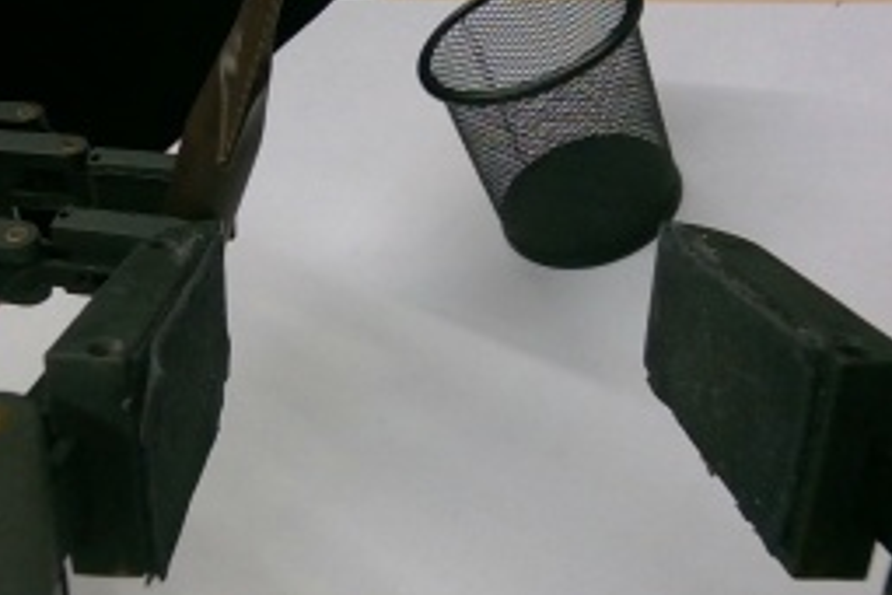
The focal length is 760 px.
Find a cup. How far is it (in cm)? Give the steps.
Pixel: (550, 113)
Endpoints: (474, 165), (649, 77)
Span in pixels = sqrt((649 - 474)^2 + (165 - 77)^2) = 196 px
True span ≈ 7.4 cm
Depth = focal length * true span / span in pixels = 760 * 7.4 / 196 = 28.7 cm
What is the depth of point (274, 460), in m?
0.326
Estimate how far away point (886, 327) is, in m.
0.252
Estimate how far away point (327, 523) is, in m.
0.294
